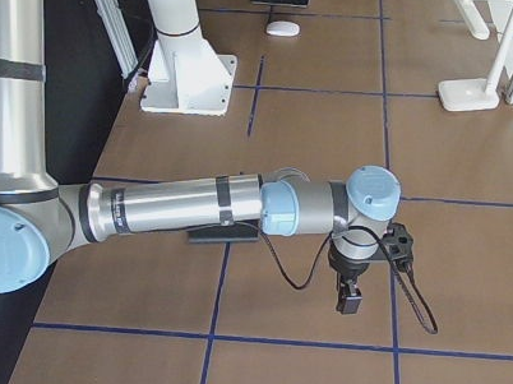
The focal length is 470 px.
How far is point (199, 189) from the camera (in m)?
0.753
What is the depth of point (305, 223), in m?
0.654
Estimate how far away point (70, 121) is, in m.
1.335
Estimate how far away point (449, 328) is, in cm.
103.2
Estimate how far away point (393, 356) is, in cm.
100.0
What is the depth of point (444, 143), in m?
1.351
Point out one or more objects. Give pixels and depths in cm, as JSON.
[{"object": "black mouse pad", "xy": [221, 232], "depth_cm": 115.1}, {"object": "white computer mouse", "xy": [282, 28], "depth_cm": 163.0}]
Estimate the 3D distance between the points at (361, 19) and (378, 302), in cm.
109.2
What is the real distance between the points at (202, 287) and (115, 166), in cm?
46.1
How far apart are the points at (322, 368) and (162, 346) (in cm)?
34.4
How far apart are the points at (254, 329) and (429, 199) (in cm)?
56.2
